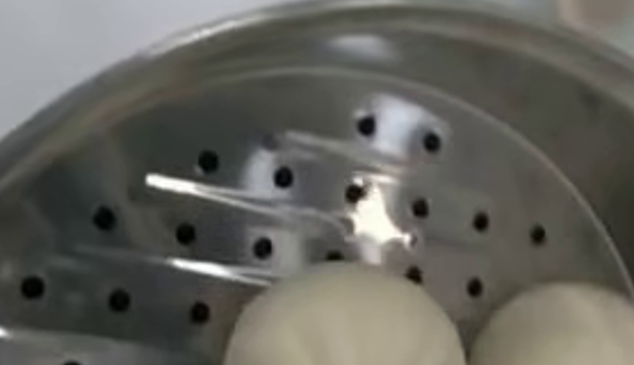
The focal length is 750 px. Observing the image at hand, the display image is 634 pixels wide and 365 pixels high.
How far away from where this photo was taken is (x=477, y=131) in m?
0.26

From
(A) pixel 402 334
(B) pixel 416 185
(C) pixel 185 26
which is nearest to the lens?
(A) pixel 402 334

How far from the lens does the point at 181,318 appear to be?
0.745 feet

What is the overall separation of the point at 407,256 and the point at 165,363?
8.6cm

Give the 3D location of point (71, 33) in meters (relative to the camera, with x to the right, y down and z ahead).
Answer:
(-0.117, -0.070, 0.362)

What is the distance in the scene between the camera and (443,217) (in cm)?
25.6

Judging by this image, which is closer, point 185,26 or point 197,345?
point 197,345

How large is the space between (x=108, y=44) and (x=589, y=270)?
242 mm

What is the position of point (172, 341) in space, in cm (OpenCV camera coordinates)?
(-4.4, 4.8, 22.6)

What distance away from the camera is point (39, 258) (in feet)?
0.70

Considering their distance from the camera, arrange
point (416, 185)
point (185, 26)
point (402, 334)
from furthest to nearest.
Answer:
point (185, 26), point (416, 185), point (402, 334)

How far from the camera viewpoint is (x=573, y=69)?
22.8 cm

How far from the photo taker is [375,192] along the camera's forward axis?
249 millimetres

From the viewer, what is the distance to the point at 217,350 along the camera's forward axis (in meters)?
0.23

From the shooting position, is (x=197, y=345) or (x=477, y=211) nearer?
(x=197, y=345)

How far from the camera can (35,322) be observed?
0.696 ft

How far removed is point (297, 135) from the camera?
9.40 inches

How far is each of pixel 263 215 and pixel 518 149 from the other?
0.09m

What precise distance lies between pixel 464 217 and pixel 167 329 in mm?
106

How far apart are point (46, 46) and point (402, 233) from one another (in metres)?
0.20

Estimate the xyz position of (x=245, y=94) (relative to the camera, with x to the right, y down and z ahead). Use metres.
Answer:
(-0.022, -0.026, 0.233)

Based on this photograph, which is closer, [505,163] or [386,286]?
[386,286]
